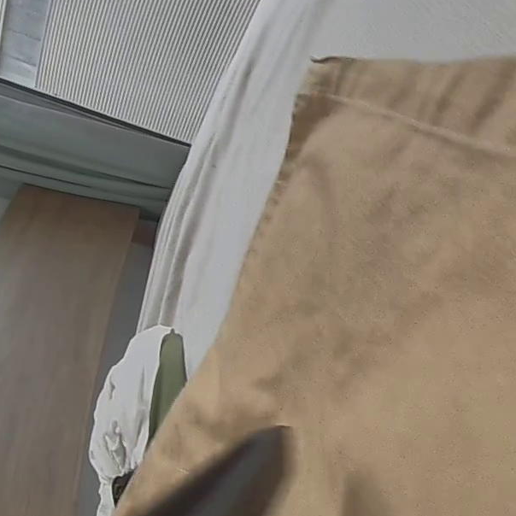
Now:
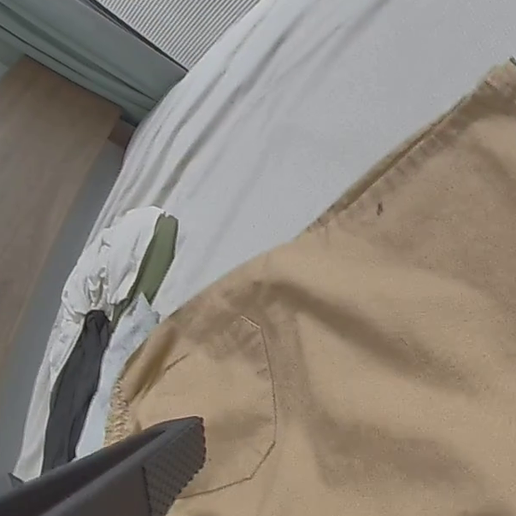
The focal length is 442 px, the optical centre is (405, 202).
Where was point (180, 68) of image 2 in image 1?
[184, 146]
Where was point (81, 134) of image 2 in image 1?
[102, 248]
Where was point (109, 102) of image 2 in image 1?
[124, 205]
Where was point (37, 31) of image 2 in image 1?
[25, 155]
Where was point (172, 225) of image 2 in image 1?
[178, 345]
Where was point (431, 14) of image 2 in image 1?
out of view
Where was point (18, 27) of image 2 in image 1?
[6, 157]
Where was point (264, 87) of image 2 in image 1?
[240, 133]
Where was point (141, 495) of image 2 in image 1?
on the gripper
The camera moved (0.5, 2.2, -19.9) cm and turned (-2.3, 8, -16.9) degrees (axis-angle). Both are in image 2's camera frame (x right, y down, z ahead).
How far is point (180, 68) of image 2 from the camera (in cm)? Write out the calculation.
Same point in image 1: (184, 146)
Lens distortion: too large to triangulate
Estimated depth ≈ 129.0 cm
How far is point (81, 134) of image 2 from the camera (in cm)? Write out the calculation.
Same point in image 1: (102, 248)
Lens distortion: too large to triangulate
Estimated depth ≈ 116.3 cm
